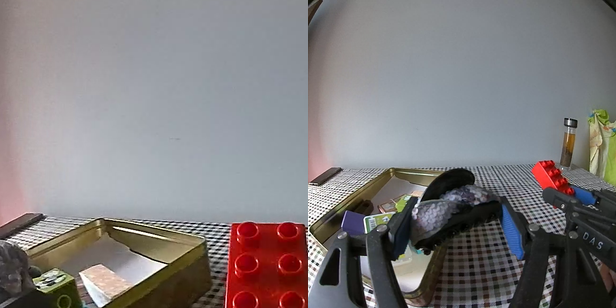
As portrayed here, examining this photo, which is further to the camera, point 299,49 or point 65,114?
point 65,114

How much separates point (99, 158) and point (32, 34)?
337 millimetres

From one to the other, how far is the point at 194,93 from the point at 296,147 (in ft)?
0.555

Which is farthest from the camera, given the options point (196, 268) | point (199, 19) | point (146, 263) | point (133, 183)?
point (133, 183)

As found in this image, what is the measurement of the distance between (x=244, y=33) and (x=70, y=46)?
336mm

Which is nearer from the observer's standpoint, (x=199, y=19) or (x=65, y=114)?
(x=199, y=19)

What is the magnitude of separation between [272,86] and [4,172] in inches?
26.69

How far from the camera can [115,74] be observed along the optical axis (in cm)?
55.6

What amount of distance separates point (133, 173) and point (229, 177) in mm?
173

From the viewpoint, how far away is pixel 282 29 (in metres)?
0.412

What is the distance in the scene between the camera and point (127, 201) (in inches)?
23.21

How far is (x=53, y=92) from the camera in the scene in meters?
0.654

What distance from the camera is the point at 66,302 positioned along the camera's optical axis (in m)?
0.231

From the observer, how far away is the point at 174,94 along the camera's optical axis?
502 mm

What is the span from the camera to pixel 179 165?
0.517 meters

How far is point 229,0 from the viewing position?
44.0 centimetres

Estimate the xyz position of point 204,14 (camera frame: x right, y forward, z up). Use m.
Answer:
(0.058, 0.460, 0.211)

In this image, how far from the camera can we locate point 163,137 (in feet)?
1.715

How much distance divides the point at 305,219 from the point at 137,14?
42.4cm

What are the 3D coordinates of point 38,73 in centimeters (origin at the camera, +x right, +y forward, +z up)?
(-25.9, 67.3, 18.2)

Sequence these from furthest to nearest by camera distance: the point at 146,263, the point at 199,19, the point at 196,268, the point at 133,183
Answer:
the point at 133,183, the point at 199,19, the point at 146,263, the point at 196,268

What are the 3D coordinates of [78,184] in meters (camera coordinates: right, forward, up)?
(-0.153, 0.653, -0.054)

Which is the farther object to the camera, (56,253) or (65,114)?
(65,114)
